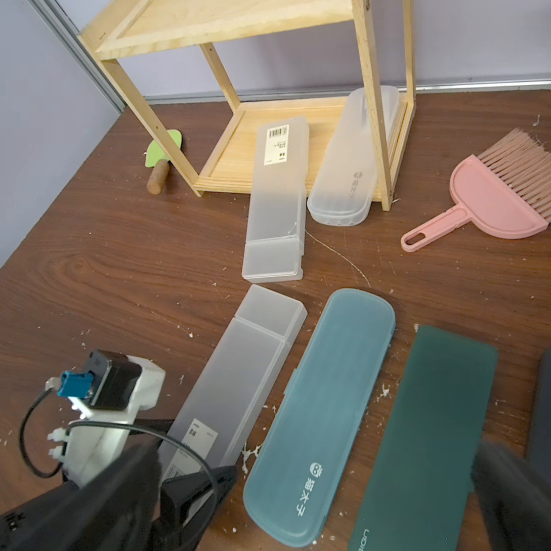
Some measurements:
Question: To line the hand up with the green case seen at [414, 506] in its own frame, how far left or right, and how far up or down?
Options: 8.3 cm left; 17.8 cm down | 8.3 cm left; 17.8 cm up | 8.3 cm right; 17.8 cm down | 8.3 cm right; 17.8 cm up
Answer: 8.3 cm right; 17.8 cm down

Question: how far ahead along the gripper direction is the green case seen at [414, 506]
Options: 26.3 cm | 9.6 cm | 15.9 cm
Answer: 9.6 cm

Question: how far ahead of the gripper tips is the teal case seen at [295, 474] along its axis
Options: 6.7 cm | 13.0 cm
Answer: 13.0 cm

